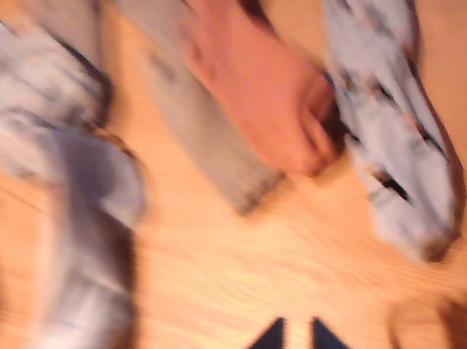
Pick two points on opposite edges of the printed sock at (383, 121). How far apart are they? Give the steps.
Real span ≈ 4.9 cm
Edge pixels: (349, 132), (428, 108)
Span in pixels = √((428 − 349)² + (132 − 108)²) = 83 px
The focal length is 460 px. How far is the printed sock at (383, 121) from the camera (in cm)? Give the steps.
Distance = focal length × real span / span in pixels = 460 × 4.9 / 83 = 27.2 cm
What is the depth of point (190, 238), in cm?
31.6
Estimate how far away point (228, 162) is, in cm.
31.8
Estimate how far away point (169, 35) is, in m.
0.36
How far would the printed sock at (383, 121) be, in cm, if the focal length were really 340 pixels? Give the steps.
Distance = focal length × real span / span in pixels = 340 × 4.9 / 83 = 20.1 cm
